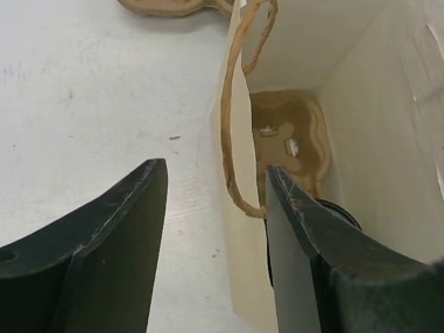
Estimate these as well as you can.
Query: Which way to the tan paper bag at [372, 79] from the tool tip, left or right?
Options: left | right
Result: right
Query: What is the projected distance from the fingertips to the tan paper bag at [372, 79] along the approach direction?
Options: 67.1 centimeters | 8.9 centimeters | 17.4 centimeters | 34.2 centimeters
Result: 17.4 centimeters
